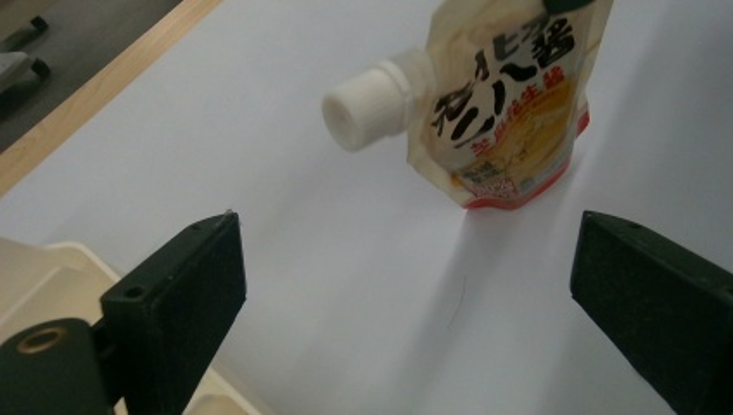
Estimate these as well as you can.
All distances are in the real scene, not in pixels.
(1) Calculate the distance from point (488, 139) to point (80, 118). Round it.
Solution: Approximately 0.40 m
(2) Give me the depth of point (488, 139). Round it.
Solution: Approximately 0.15 m
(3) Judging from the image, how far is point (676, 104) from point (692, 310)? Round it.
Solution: Approximately 0.25 m
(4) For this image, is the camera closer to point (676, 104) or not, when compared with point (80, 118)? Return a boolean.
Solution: True
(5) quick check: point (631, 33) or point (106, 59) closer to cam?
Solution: Point (631, 33)
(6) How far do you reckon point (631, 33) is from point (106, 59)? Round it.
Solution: Approximately 1.66 m
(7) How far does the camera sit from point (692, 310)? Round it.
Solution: Approximately 0.06 m
